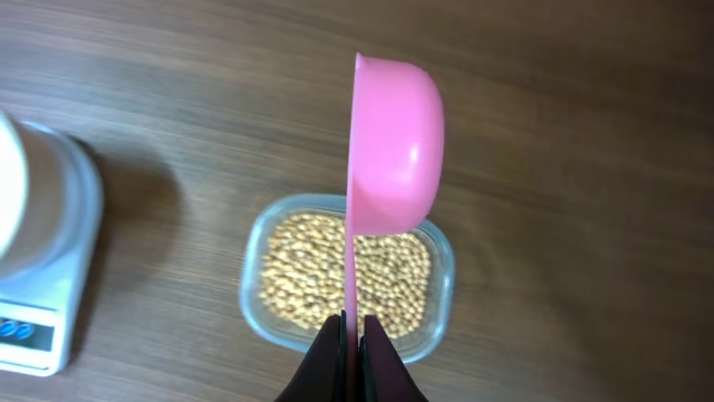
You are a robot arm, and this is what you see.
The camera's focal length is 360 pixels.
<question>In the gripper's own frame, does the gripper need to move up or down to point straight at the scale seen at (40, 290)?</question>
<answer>Move down.</answer>
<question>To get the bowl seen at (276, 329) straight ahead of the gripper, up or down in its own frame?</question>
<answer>Move down.</answer>
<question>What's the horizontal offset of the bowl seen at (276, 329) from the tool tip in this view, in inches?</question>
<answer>It's 2.4 in left.</answer>
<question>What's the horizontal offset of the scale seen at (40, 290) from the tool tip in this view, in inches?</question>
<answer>It's 11.0 in left.</answer>
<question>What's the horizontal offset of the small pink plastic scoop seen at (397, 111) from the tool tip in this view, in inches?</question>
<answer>It's 0.5 in right.</answer>
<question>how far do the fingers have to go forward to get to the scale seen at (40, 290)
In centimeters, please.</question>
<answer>Roughly 18.3 cm.</answer>
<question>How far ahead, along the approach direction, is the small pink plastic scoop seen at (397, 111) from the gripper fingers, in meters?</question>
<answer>0.044 m or so.</answer>
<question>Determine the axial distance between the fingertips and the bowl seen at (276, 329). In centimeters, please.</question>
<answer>Around 13.7 cm to go.</answer>
